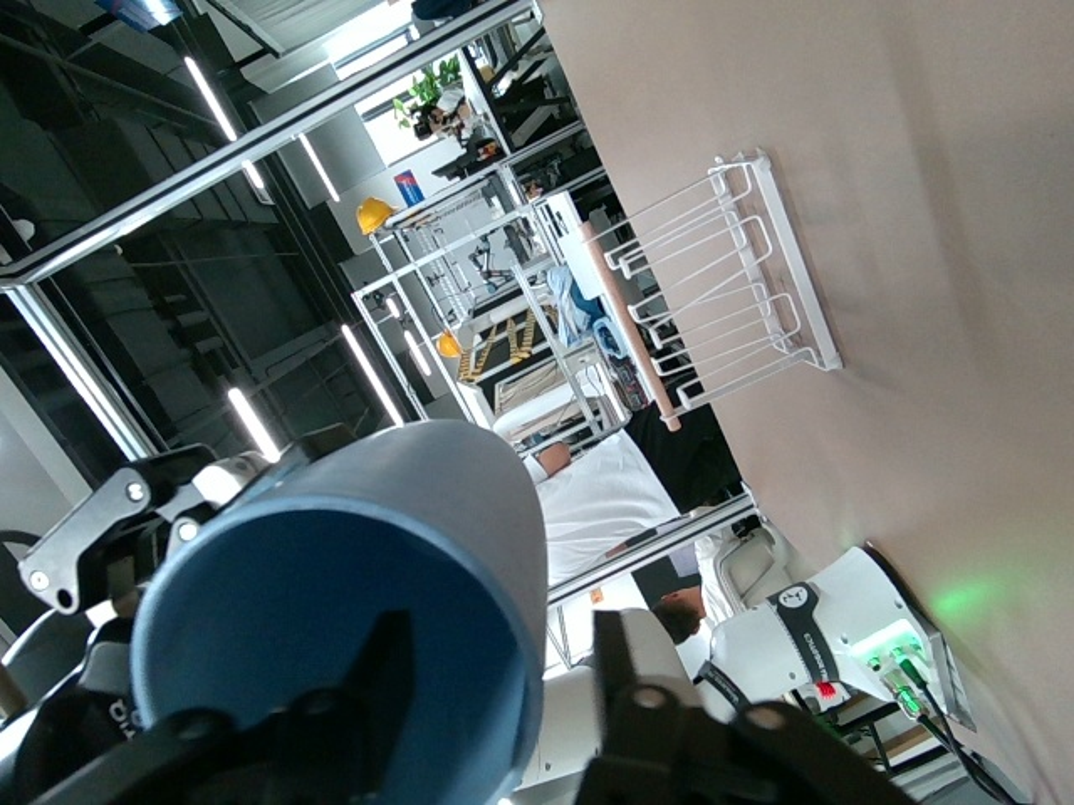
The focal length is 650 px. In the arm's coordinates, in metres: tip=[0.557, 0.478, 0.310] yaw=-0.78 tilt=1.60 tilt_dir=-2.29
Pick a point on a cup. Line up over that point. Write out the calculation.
Cup: at (420, 503)
Going straight down, the gripper lands: right of the picture
Gap right in the picture ≈ -0.046 m
Gap up in the picture ≈ 0.022 m
Picture right, in the arm's axes = (cos(yaw), sin(yaw)) = (cos(-0.78), sin(-0.78)) = (0.711, -0.703)
Picture up, in the arm's axes = (-sin(yaw), cos(yaw)) = (0.703, 0.711)
Move = gap right × picture right + gap up × picture up = -0.046 × (0.711, -0.703) + 0.022 × (0.703, 0.711) = (-0.017, 0.048) m
Target = tip + move = (0.557, 0.478) + (-0.017, 0.048) = (0.540, 0.526) m
Distance to move = √((-0.017)² + 0.048²) = 0.051 m
Already lined up (within 0.02 m)? 0.051 ≥ 0.02, so no
